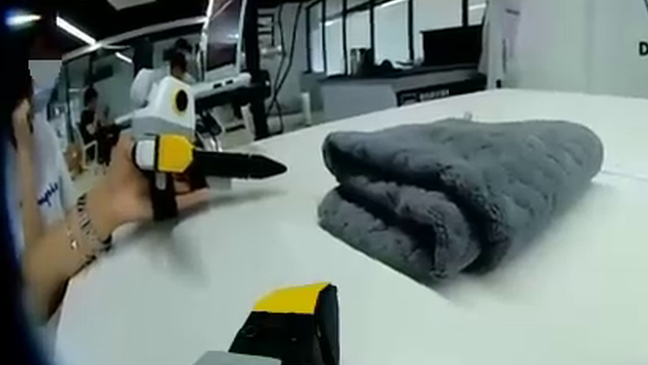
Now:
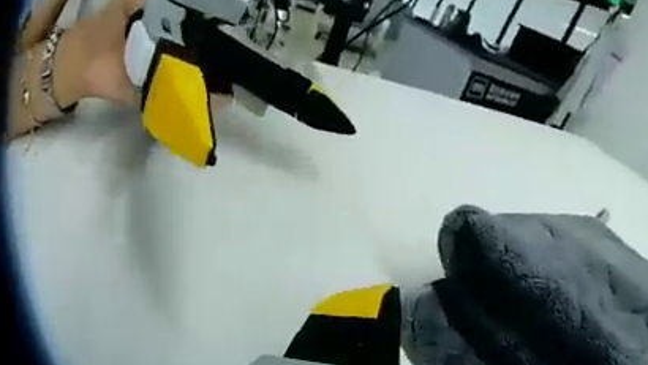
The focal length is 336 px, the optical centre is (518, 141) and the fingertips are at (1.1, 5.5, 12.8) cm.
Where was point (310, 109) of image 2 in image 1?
[256, 168]
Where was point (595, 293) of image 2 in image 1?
[432, 143]
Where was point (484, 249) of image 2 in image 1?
[344, 149]
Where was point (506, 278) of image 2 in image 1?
[357, 154]
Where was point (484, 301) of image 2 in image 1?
[360, 174]
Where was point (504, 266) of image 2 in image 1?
[359, 152]
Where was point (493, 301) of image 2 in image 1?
[364, 172]
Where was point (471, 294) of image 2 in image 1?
[351, 174]
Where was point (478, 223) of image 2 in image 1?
[338, 139]
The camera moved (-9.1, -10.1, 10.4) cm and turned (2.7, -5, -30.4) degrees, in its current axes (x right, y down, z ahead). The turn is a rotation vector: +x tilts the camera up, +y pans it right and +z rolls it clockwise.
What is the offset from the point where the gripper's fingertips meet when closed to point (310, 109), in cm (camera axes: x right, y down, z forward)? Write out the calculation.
Match in image 1: (256, 168)
Lens distortion: too large to triangulate
Depth by eye ≈ 19.9 cm
Right of the camera ≈ -14.4 cm
Down from the camera ≈ -2.2 cm
From the fingertips = (right, down, depth) − fingertips = (-14.4, -2.2, 19.9) − (1.1, 5.5, 12.8) = (-15.5, -7.7, 7.1) cm
Would the fingertips close on that exact spot? no
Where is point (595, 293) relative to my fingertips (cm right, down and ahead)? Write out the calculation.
Match in image 1: (432, 143)
Lens distortion: too large to triangulate
Depth by eye ≈ 15.1 cm
Right of the camera ≈ 3.8 cm
Down from the camera ≈ 7.5 cm
From the fingertips = (right, down, depth) − fingertips = (3.8, 7.5, 15.1) − (1.1, 5.5, 12.8) = (2.7, 2.0, 2.3) cm
Would the fingertips close on that exact spot? no
